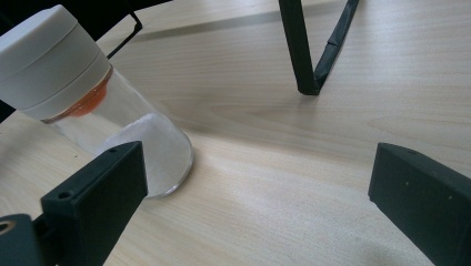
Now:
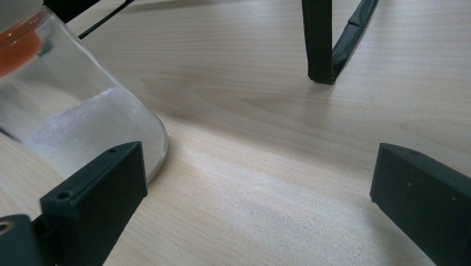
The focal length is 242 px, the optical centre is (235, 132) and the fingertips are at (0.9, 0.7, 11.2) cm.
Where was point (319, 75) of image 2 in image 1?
[306, 89]
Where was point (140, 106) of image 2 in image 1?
[172, 126]
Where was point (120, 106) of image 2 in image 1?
[159, 127]
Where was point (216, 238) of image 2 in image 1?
[239, 217]
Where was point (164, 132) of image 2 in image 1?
[190, 143]
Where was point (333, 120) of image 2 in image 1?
[320, 123]
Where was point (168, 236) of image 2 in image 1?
[202, 220]
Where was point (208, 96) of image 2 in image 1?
[219, 112]
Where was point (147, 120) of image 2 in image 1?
[178, 135]
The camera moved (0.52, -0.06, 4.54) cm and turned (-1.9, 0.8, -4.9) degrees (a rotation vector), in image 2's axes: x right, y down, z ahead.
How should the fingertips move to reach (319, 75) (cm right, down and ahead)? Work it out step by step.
Same point in image 1: (306, 89)
Lens distortion: small
Corrected for the turn = (306, 89) rotated by (1.9, -0.8, 4.9) degrees = (307, 87)
Disparity in x = 307 - 319 = -12 px
Pixels from centre = 307 - 235 = 72 px
Depth = (focal length · move right - pixels from centre · move ahead) / disparity = (242 · 0.52 - 72 · 4.54) / (-12) = (125.84 - 326.88) / (-12) = -201.04 / (-12) = 16.8 cm
Right of the camera = (x - centre x) · depth / focal length = (319 - 235) · 16.8 / 242 = 5.8 cm
Down from the camera = (y - centre y) · depth / focal length = (75 - 132) · 16.8 / 242 = -4.0 cm
From the fingertips = (right, down, depth) - fingertips = (5.8, -4.0, 16.8) - (0.9, 0.7, 11.2) = (4.9, -4.7, 5.6) cm
Would the fingertips close on that exact spot? no
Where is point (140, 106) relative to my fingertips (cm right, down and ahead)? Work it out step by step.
Same point in image 1: (172, 126)
Lens distortion: small
Corrected for the turn = (172, 126) rotated by (1.9, -0.8, 4.9) degrees = (169, 112)
Disparity in x = 169 - 140 = 29 px
Pixels from centre = 169 - 235 = -66 px
Depth = (focal length · move right - pixels from centre · move ahead) / disparity = (242 · 0.52 - (-66) · 4.54) / 29 = (125.84 - (-299.64)) / 29 = 425.48 / 29 = 14.7 cm
Right of the camera = (x - centre x) · depth / focal length = (140 - 235) · 14.7 / 242 = -5.8 cm
Down from the camera = (y - centre y) · depth / focal length = (106 - 132) · 14.7 / 242 = -1.6 cm
From the fingertips = (right, down, depth) - fingertips = (-5.8, -1.6, 14.7) - (0.9, 0.7, 11.2) = (-6.7, -2.3, 3.5) cm
Would the fingertips close on that exact spot? no
